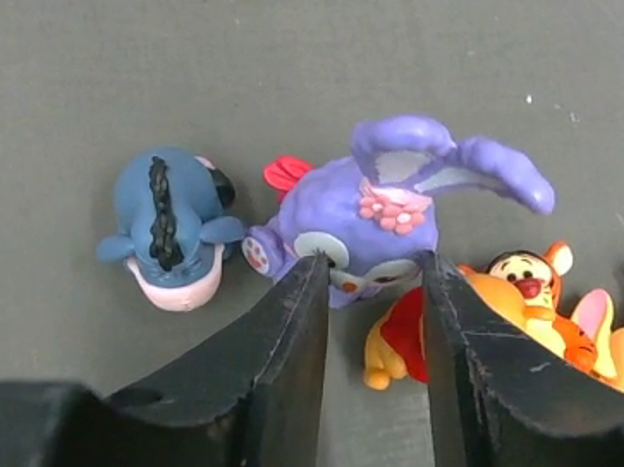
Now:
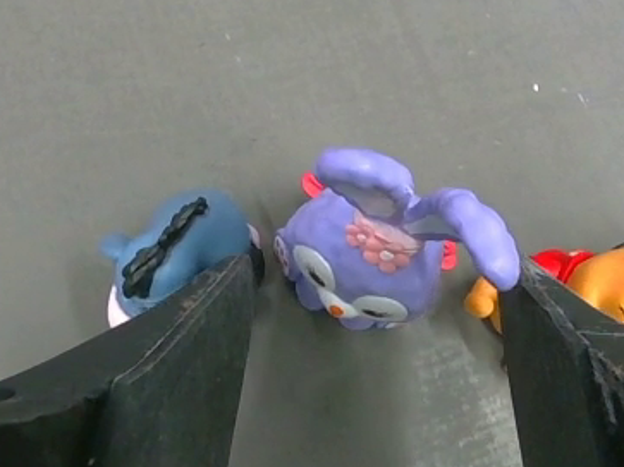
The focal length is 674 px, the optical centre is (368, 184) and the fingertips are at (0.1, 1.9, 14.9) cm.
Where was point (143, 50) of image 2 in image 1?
out of view
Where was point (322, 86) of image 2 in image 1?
[314, 62]
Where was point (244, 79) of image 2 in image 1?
[239, 43]
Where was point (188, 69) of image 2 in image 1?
[185, 23]
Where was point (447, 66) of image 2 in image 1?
[444, 62]
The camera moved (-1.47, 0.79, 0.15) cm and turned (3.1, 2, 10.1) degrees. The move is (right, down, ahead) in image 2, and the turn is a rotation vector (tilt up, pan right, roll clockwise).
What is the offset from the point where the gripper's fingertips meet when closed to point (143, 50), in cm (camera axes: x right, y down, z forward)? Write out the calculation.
In image 1: out of view, so can't triangulate
Depth by eye ≈ 19.9 cm
Right of the camera = (x - centre x) × depth / focal length = (143 - 368) × 19.9 / 674 = -6.6 cm
Down from the camera = (y - centre y) × depth / focal length = (50 - 184) × 19.9 / 674 = -4.0 cm
Offset = (right, down, depth) - fingertips = (-6.6, -4.0, 19.9) - (0.1, 1.9, 14.9) = (-6.7, -5.9, 5.0) cm
Would the fingertips close on that exact spot? no
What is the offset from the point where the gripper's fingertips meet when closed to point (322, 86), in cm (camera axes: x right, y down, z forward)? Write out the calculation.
In image 1: (314, 62)
Lens distortion: small
Without the rotation = (314, 62) rotated by (-3.1, -2, -10.1) degrees = (274, 112)
Disparity in x = 274 - 322 = -48 px
Pixels from centre = 274 - 368 = -94 px
Depth = (focal length × move right - pixels from centre × move ahead) / disparity = (674 × (-1.47) - (-94) × 0.15) / (-48) = (-990.78 - (-14.1)) / (-48) = -976.68 / (-48) = 20.3 cm
Right of the camera = (x - centre x) × depth / focal length = (322 - 368) × 20.3 / 674 = -1.4 cm
Down from the camera = (y - centre y) × depth / focal length = (86 - 184) × 20.3 / 674 = -3.0 cm
Offset = (right, down, depth) - fingertips = (-1.4, -3.0, 20.3) - (0.1, 1.9, 14.9) = (-1.5, -4.9, 5.4) cm
Would the fingertips close on that exact spot? no
